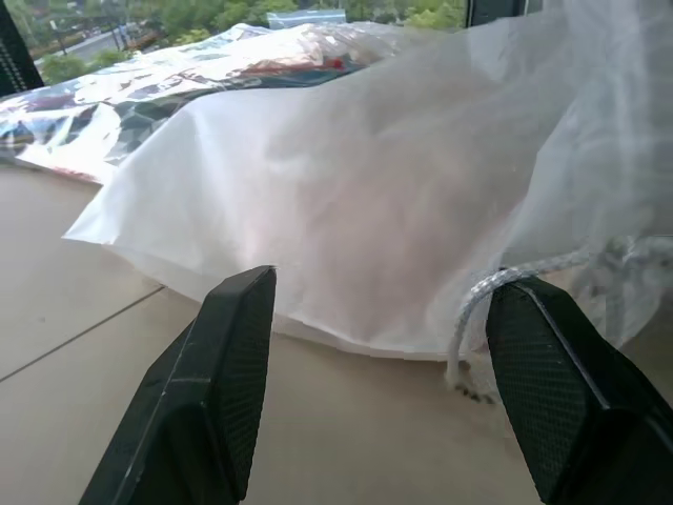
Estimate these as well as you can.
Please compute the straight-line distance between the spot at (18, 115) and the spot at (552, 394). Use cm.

Estimated: 44.5cm.

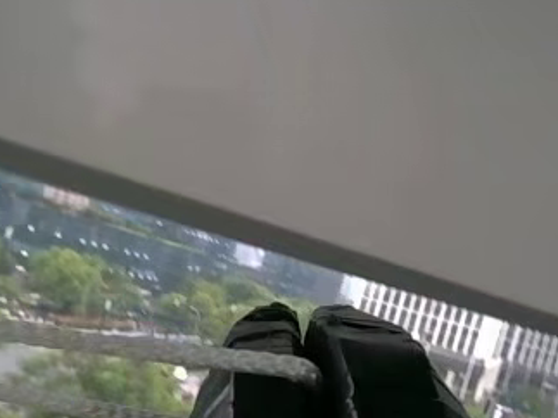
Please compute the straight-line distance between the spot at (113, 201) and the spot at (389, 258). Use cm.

Estimated: 30.5cm.

